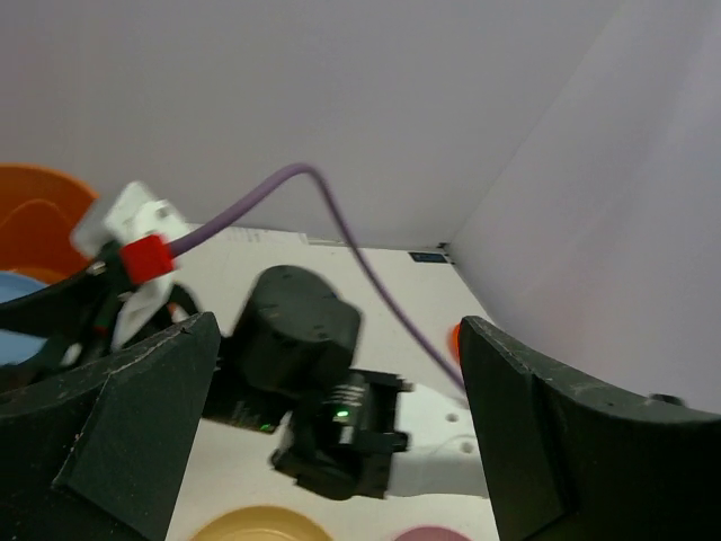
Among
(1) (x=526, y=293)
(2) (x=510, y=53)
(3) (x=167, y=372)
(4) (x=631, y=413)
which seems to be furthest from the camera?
(1) (x=526, y=293)

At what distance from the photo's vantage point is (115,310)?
0.22 metres

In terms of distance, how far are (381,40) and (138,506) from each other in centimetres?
72.0

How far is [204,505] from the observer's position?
0.46 m

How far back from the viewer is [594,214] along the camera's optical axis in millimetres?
832

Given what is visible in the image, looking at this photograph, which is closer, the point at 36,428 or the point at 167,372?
the point at 36,428

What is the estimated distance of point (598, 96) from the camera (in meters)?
0.82

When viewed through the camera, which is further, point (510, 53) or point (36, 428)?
point (510, 53)

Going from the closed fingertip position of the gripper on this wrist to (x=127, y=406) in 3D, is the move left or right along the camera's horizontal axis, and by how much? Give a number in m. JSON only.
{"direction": "left", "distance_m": 0.043}

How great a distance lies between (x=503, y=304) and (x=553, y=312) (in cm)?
12.5

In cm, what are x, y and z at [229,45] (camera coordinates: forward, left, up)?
(60.4, 16.9, 31.5)

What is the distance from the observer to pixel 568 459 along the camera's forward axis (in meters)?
0.07

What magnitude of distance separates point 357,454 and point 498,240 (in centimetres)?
83.8

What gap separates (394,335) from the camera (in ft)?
2.57

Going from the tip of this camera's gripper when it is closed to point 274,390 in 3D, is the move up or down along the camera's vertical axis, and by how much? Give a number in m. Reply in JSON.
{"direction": "down", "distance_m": 0.051}

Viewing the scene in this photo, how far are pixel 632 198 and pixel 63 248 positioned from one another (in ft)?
2.91

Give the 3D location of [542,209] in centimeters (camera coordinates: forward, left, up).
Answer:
(92.4, -39.9, 13.8)

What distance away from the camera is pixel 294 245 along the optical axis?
86.1 cm

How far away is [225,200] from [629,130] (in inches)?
28.74

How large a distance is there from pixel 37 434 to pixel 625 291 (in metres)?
0.90

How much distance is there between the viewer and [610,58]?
31.74 inches

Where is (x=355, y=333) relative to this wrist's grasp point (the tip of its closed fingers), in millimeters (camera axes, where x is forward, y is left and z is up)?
(106, -7, -17)

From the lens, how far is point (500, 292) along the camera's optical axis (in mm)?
1008

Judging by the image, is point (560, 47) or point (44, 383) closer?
point (44, 383)

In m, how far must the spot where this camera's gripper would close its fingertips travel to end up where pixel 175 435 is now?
0.06

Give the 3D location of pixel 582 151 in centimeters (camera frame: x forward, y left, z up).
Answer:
(85.2, -44.8, 23.9)

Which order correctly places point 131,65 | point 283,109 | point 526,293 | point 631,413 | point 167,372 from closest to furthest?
point 631,413 < point 167,372 < point 131,65 < point 283,109 < point 526,293
